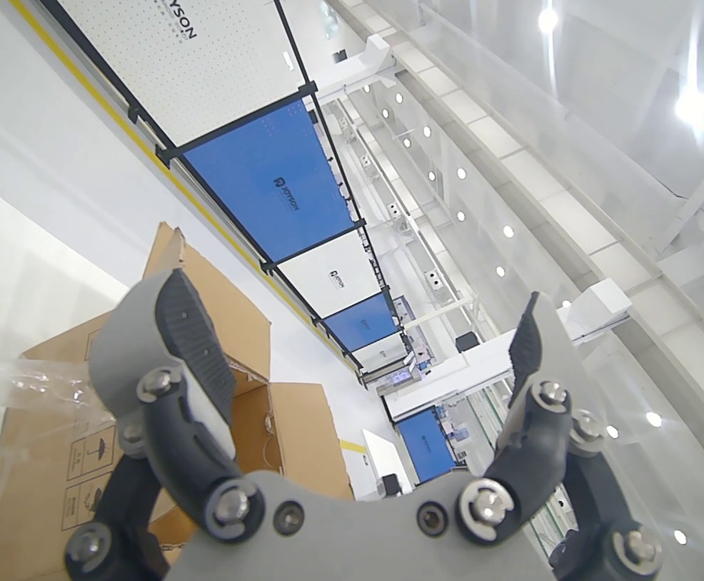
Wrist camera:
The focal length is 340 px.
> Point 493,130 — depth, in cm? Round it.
775
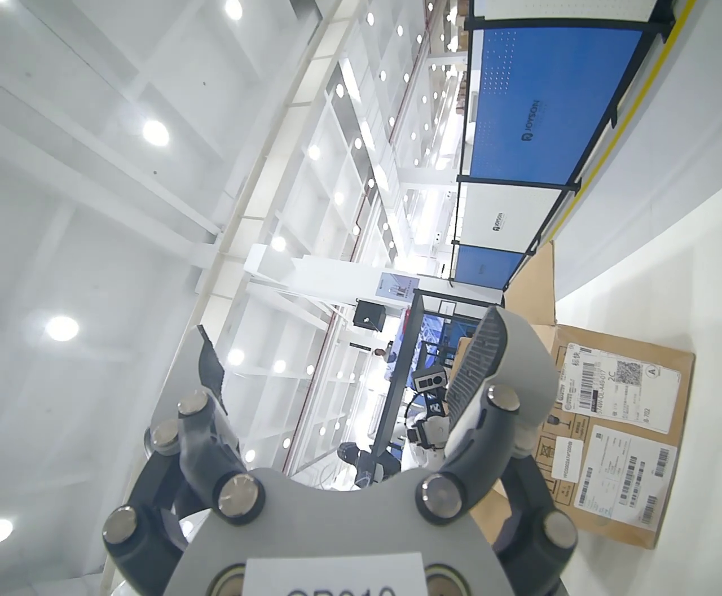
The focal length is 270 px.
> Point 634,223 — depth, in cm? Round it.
153
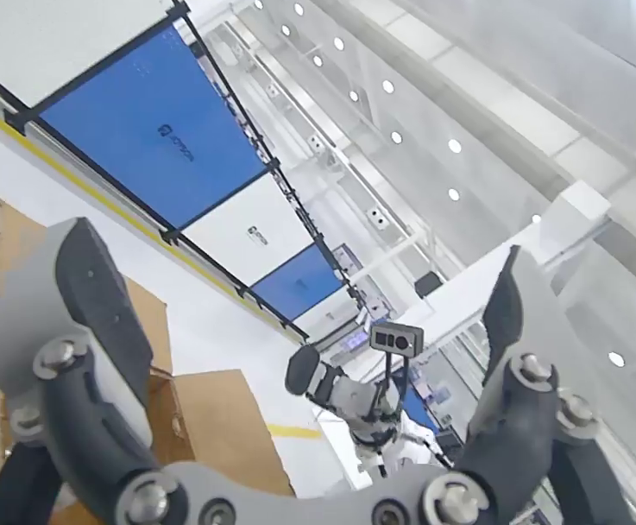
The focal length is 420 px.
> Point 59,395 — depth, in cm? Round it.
7
